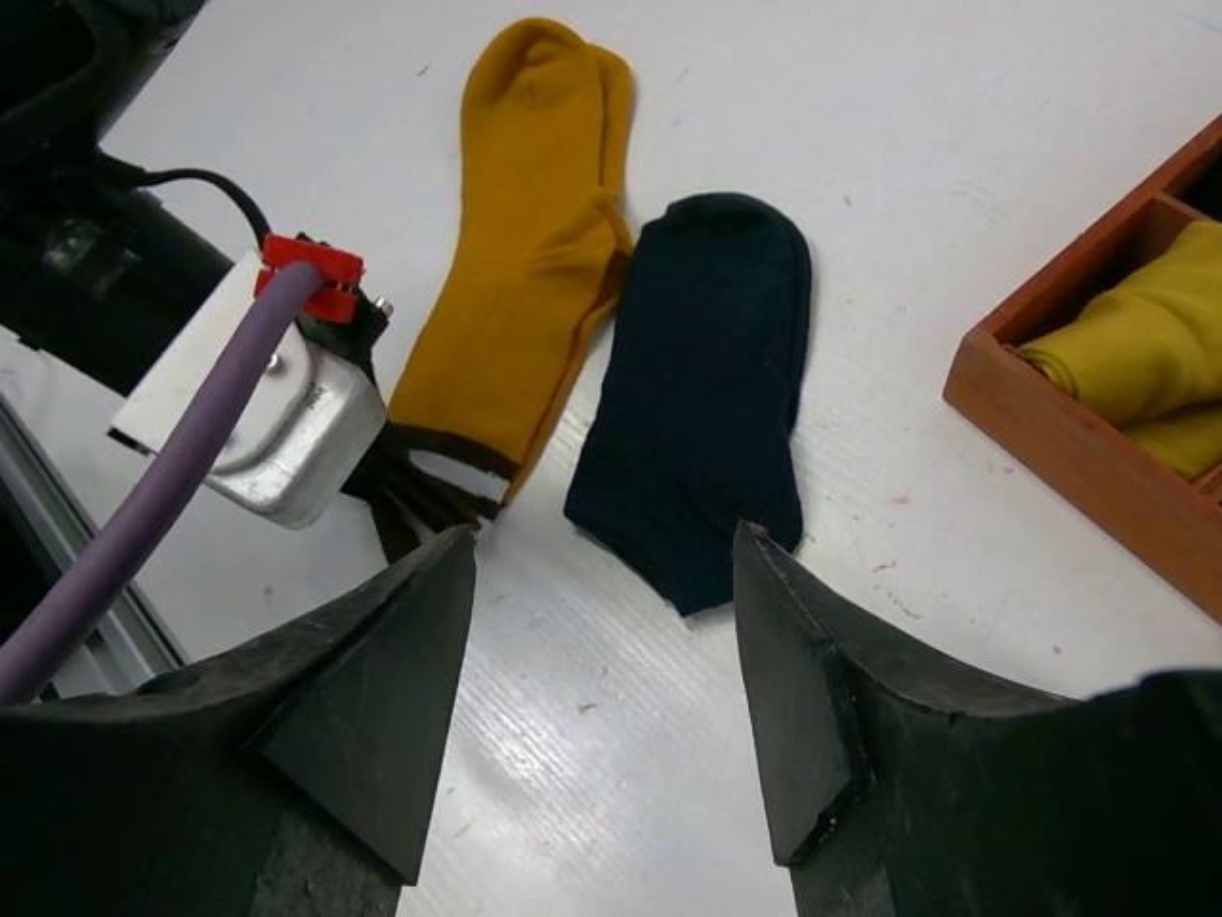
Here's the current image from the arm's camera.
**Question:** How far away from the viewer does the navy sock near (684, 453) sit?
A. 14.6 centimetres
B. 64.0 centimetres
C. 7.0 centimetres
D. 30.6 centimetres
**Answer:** D. 30.6 centimetres

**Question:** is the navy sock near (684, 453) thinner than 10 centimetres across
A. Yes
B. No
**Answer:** A. Yes

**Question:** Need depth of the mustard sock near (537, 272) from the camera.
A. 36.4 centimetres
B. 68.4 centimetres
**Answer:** A. 36.4 centimetres

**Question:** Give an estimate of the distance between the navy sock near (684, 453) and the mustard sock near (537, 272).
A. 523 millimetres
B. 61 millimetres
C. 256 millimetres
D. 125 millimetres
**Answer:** D. 125 millimetres

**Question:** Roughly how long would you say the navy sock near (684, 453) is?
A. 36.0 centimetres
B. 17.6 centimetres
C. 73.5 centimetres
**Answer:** B. 17.6 centimetres

